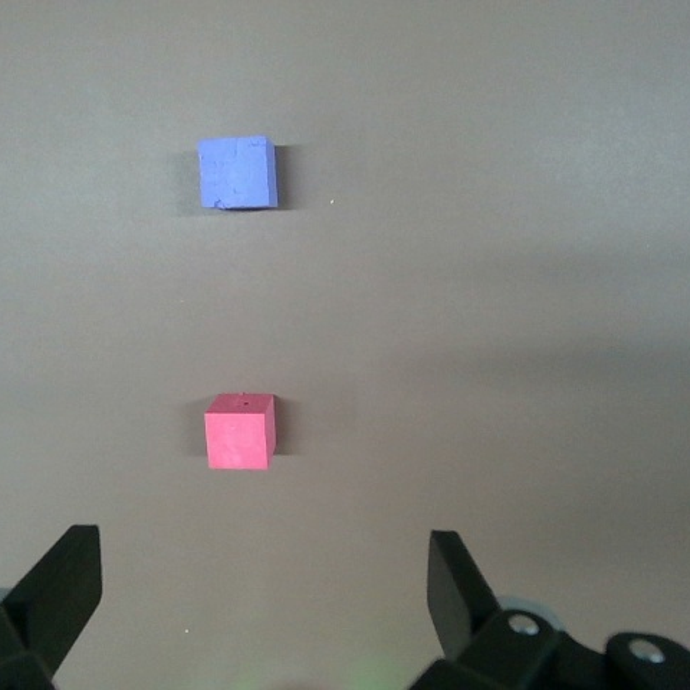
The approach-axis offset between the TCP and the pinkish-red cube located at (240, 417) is 373 millimeters.
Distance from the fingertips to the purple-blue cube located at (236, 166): 393 millimeters.
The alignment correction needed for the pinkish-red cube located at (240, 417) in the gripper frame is 48 millimeters to the left and 35 millimeters down.
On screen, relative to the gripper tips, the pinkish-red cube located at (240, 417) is higher.
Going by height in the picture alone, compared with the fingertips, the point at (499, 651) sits lower.
